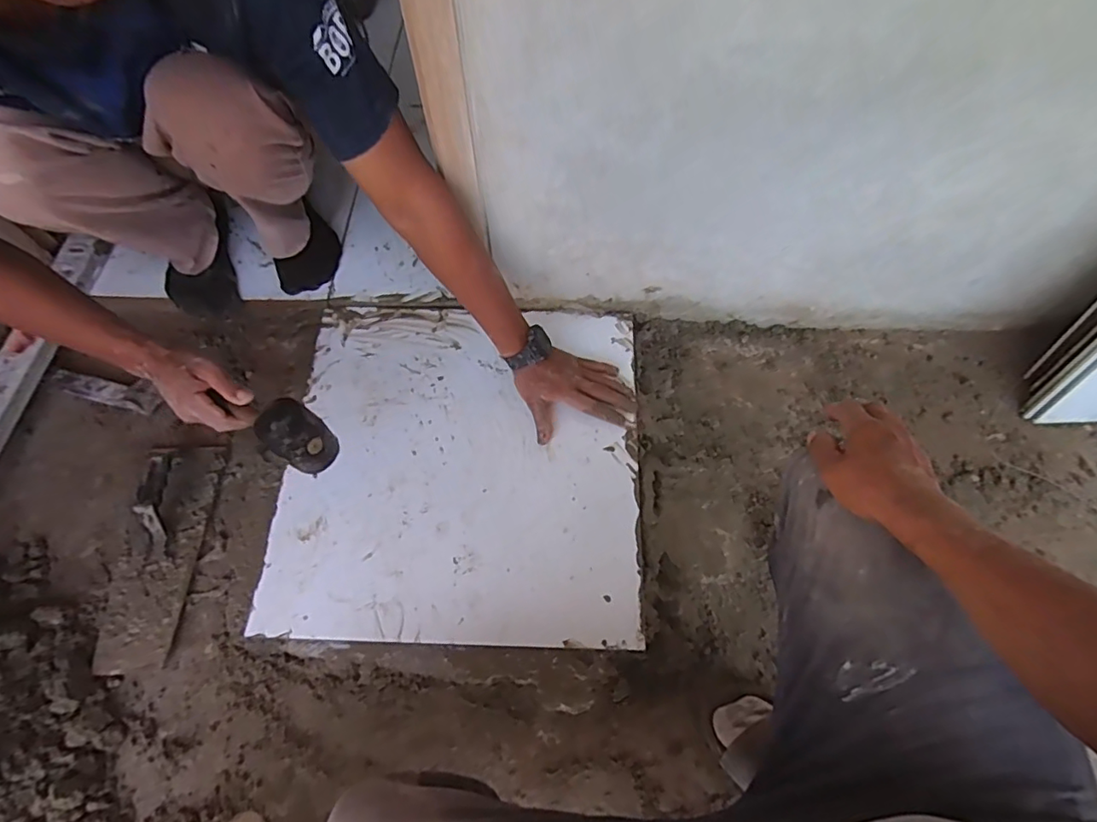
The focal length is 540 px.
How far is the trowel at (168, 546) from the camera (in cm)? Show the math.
Endpoints: (192, 447), (123, 675)
Physical size ≈ 31.3 cm
Apparent size = √((192 - 123)² + (675 - 447)²) = 238 px
Distance from the camera = focal length × physical size / apparent size = 540 × 31.3 / 238 = 71.0 cm
